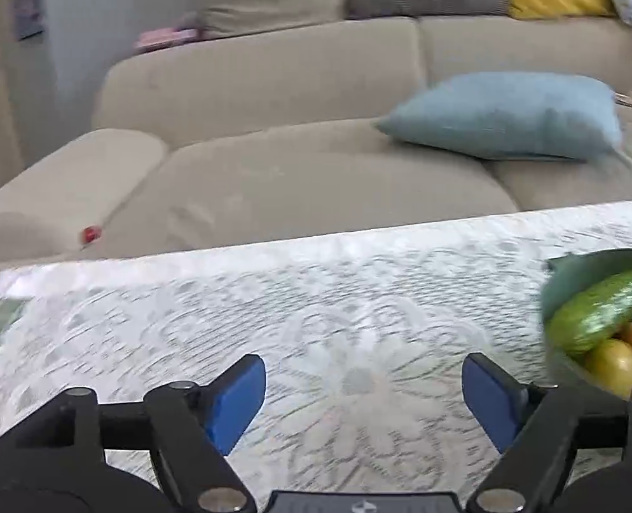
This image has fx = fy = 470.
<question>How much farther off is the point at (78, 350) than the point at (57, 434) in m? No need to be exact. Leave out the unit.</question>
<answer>0.40</answer>
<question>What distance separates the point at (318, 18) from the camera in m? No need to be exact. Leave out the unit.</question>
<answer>1.27</answer>
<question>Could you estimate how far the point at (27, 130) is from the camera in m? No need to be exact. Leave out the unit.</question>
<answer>2.54</answer>
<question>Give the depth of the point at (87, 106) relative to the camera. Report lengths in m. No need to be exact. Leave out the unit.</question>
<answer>1.48</answer>
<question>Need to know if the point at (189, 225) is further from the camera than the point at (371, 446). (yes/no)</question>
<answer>yes</answer>
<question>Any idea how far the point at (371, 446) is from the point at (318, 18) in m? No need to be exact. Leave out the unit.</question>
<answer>1.26</answer>
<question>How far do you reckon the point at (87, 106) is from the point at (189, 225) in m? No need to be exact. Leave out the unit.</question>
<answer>1.07</answer>
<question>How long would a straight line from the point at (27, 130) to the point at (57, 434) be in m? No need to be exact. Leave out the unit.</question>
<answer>3.17</answer>
